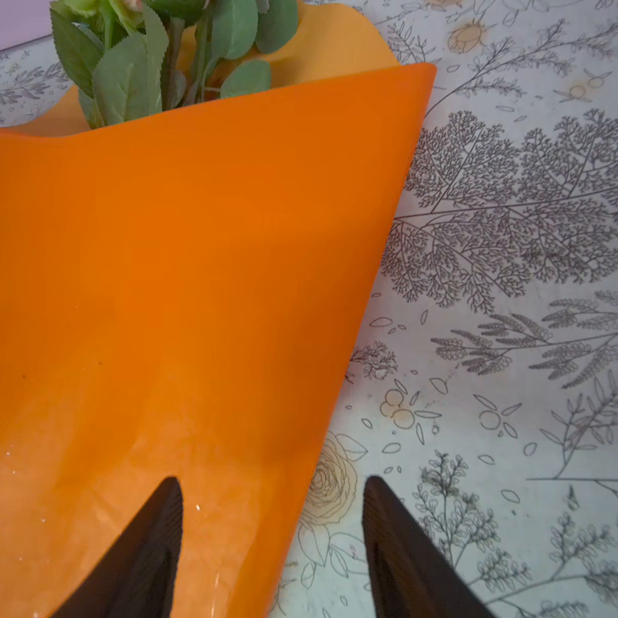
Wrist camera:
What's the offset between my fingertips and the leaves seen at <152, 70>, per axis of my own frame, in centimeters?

left: 6, up: 11 and forward: 17

